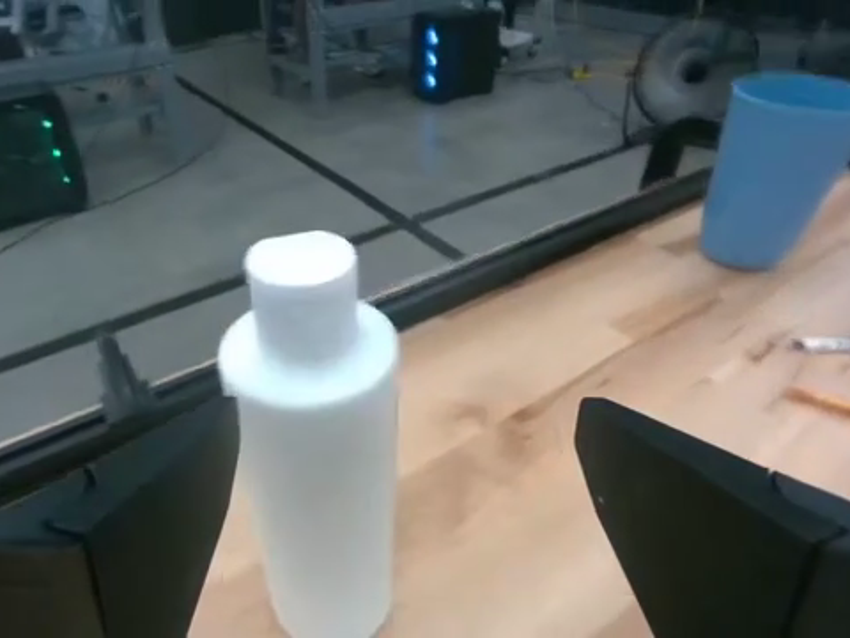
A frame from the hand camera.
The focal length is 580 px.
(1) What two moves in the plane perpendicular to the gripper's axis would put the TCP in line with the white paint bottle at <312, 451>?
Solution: Left by 2.5 centimeters, then down by 2.5 centimeters.
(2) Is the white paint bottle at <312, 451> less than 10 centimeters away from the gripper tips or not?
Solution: Yes.
